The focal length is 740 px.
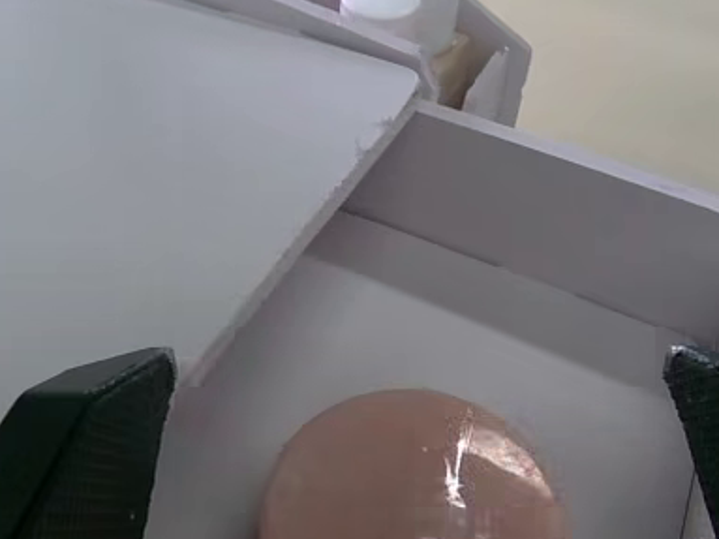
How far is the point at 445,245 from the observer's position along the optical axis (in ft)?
0.625

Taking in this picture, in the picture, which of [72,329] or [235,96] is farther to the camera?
[235,96]

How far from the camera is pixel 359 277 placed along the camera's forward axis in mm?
183

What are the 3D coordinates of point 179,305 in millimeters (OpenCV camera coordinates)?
(-29, 6, 120)

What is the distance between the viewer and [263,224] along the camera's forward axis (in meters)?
0.134

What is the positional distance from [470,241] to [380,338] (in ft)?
0.118

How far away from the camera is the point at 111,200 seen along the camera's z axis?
13.6 cm

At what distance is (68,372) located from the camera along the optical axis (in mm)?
86

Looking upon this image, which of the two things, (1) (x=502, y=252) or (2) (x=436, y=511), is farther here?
(1) (x=502, y=252)

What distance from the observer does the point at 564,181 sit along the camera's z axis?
0.540ft

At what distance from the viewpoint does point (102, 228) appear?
131mm

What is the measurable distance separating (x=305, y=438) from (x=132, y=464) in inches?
2.18

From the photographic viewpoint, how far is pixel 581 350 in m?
0.171

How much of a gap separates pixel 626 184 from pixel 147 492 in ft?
0.384

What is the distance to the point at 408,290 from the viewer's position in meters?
0.181

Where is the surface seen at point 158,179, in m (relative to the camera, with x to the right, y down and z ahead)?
(-0.038, -0.017, 0.140)

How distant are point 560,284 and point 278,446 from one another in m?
0.080

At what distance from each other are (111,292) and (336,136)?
0.188 ft

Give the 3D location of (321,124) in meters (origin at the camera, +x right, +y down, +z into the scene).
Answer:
(-0.008, -0.030, 0.154)

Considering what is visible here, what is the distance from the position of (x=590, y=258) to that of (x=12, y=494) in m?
0.142

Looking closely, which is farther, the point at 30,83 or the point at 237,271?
the point at 30,83
